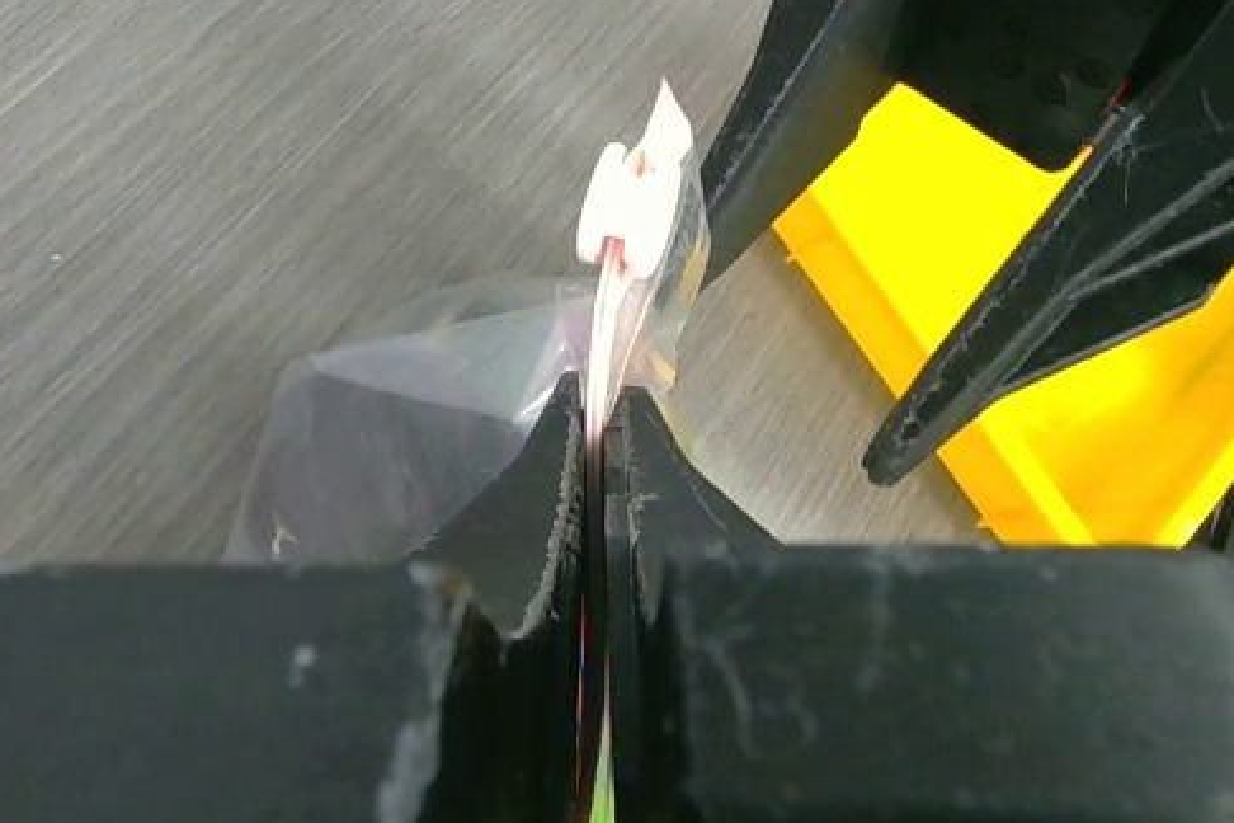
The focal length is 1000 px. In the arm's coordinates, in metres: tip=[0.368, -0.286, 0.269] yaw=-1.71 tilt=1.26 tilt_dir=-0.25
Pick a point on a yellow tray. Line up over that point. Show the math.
Yellow tray: at (1118, 448)
Spot straight below the gripper: (604, 396)
Gap right in the picture ≈ 0.353 m
Gap up in the picture ≈ 0.059 m (measured parallel to the ground, though from here the point appears below the landing spot)
Picture right, in the arm's axes = (cos(yaw), sin(yaw)) = (cos(-1.71), sin(-1.71)) = (-0.139, -0.990)
Picture up, in the arm's axes = (-sin(yaw), cos(yaw)) = (0.990, -0.139)
Move = gap right * picture right + gap up * picture up = 0.353 * (-0.139, -0.990) + 0.059 * (0.990, -0.139) = (0.009, -0.358) m
Target = tip + move = (0.368, -0.286) + (0.009, -0.358) = (0.377, -0.644) m
Length of the move = sqrt(0.009^2 + (-0.358)^2) = 0.358 m
Lined up before the move (within 0.02 m)? 0.358 >= 0.02, so no
